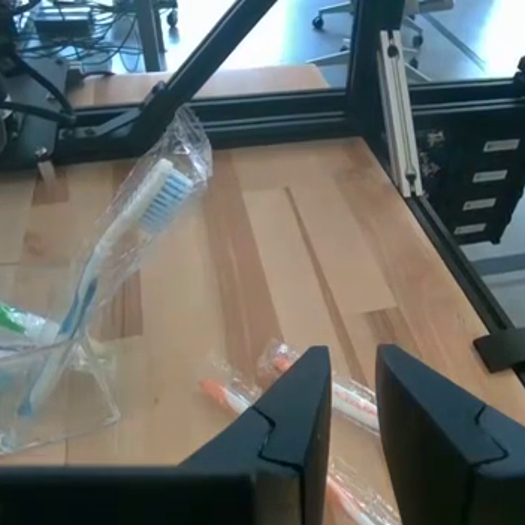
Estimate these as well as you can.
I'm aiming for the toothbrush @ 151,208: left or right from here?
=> left
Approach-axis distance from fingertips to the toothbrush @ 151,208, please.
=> 8.5cm
